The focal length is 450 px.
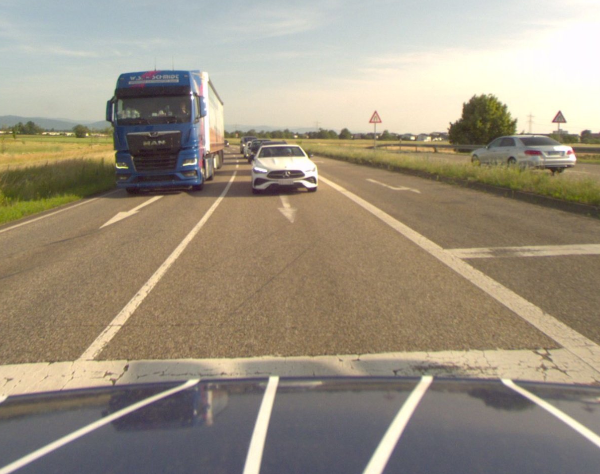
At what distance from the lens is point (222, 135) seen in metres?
24.2

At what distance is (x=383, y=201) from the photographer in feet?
38.3

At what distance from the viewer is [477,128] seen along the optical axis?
39788 millimetres

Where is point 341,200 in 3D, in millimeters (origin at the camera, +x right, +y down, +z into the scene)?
(1027, -998, 12050)

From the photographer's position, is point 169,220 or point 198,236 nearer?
point 198,236

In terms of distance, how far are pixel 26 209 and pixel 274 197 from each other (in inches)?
261

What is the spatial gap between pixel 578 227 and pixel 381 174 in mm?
11355

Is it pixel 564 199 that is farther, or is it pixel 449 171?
pixel 449 171

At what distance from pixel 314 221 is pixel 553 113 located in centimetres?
2317

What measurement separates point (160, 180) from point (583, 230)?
10.1 meters

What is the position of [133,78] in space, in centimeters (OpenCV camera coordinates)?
(-495, -463, 1247)

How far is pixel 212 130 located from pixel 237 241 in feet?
35.5

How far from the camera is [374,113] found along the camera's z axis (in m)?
25.6

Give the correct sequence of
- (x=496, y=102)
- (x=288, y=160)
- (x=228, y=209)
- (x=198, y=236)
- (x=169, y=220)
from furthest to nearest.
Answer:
(x=496, y=102)
(x=288, y=160)
(x=228, y=209)
(x=169, y=220)
(x=198, y=236)

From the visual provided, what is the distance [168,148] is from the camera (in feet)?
41.1

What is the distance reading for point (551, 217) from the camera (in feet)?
29.8

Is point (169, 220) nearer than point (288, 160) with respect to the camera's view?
Yes

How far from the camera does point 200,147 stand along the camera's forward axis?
13635 mm

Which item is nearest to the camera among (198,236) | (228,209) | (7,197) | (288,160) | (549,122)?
(198,236)

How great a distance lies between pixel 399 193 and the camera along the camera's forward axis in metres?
13.1

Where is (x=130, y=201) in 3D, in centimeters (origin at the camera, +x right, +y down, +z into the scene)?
(-497, -103, 1288)

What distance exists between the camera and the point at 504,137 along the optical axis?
39.5 m

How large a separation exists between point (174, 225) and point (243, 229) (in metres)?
1.64
